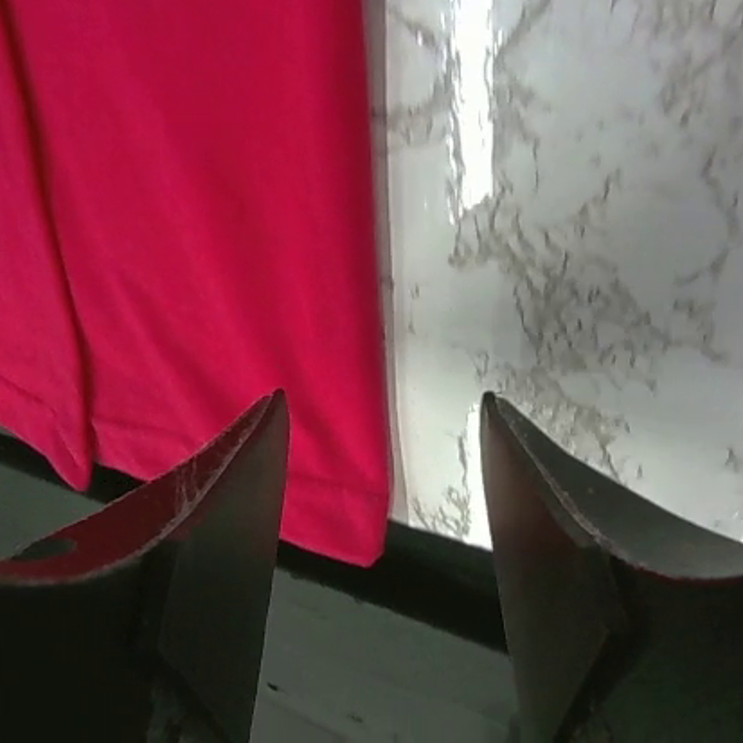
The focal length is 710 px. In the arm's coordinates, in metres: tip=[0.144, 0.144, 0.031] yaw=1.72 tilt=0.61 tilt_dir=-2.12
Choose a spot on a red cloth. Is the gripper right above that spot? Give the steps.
Red cloth: at (96, 117)
Spot straight below the gripper: (427, 360)
Error right in the image ≈ -0.090 m
Error up in the image ≈ 0.050 m
Image right, in the arm's axes = (cos(yaw), sin(yaw)) = (cos(1.72), sin(1.72)) = (-0.149, 0.989)
Image up, in the arm's axes = (-sin(yaw), cos(yaw)) = (-0.989, -0.149)
Move = error right × image right + error up × image up = -0.090 × (-0.149, 0.989) + 0.050 × (-0.989, -0.149) = (-0.036, -0.096) m
New position = tip + move = (0.144, 0.144) + (-0.036, -0.096) = (0.108, 0.048) m
Distance to move = √((-0.036)² + (-0.096)²) = 0.103 m
Lined up (within 0.02 m)? 0.103 ≥ 0.02, so no
